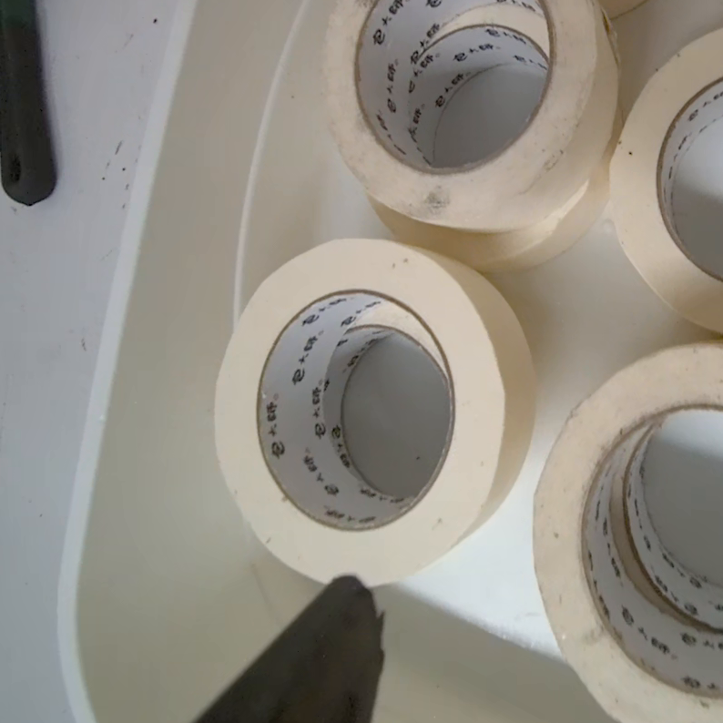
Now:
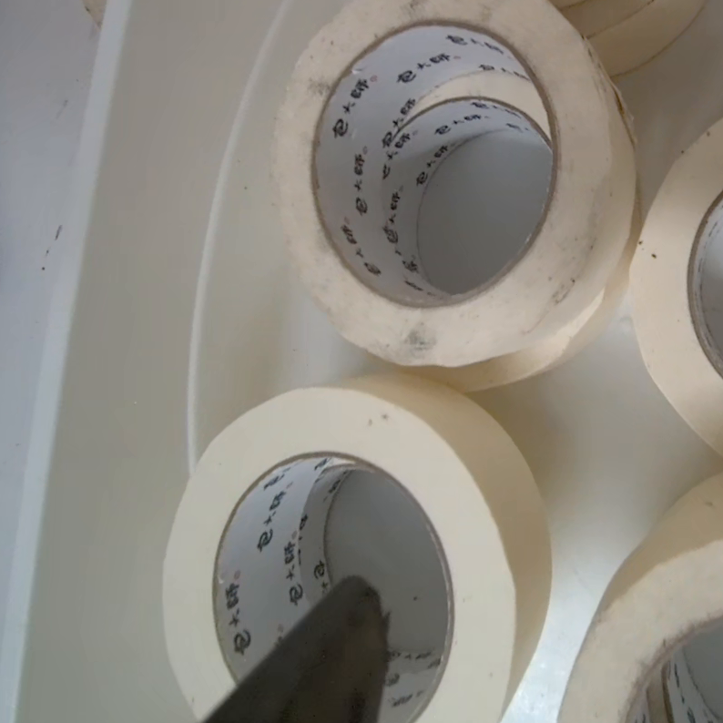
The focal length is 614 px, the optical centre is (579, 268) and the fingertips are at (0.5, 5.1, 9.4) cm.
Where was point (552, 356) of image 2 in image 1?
[544, 235]
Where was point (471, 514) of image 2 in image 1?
[474, 340]
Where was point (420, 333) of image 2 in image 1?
[437, 195]
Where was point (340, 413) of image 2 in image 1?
[368, 259]
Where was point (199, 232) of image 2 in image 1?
[254, 128]
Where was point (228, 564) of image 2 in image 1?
[269, 384]
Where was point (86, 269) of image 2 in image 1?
[164, 152]
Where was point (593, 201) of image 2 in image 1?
[580, 89]
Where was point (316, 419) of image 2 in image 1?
[348, 264]
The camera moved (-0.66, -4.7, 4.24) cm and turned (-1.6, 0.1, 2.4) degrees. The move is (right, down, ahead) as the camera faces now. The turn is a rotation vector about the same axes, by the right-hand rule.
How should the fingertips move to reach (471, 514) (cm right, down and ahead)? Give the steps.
In image 1: (474, 340)
Lens distortion: small
Without the rotation = (474, 340) rotated by (1.6, -0.1, -2.4) degrees = (476, 327)
Disparity in y = 327 - 514 = -187 px
Pixels from centre = 327 - 268 = 59 px
Depth = (focal length * move down - pixels from centre * move ahead) / disparity = (614 * (-4.7) - 59 * 4.24) / (-187) = (-2885.8 - 250.16) / (-187) = -3135.96 / (-187) = 16.8 cm
Right of the camera ≈ -3.0 cm
Down from the camera ≈ 6.3 cm
From the fingertips = (right, down, depth) - fingertips = (-3.0, 6.3, 16.8) - (0.5, 5.1, 9.4) = (-3.5, 1.2, 7.4) cm
Between the fingers? no
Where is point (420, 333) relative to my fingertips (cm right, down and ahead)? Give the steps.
In image 1: (437, 195)
Lens distortion: small
Without the rotation = (437, 195) rotated by (1.6, -0.1, -2.4) degrees = (432, 184)
Disparity in y = 184 - 333 = -149 px
Pixels from centre = 184 - 268 = -84 px
Depth = (focal length * move down - pixels from centre * move ahead) / disparity = (614 * (-4.7) - (-84) * 4.24) / (-149) = (-2885.8 - (-356.16)) / (-149) = -2529.64 / (-149) = 17.0 cm
Right of the camera = (x - centre x) * depth / focal length = (420 - 579) * 17.0 / 614 = -4.4 cm
Down from the camera = (y - centre y) * depth / focal length = (333 - 268) * 17.0 / 614 = 1.8 cm
From the fingertips = (right, down, depth) - fingertips = (-4.4, 1.8, 17.0) - (0.5, 5.1, 9.4) = (-4.9, -3.3, 7.6) cm
Between the fingers? no
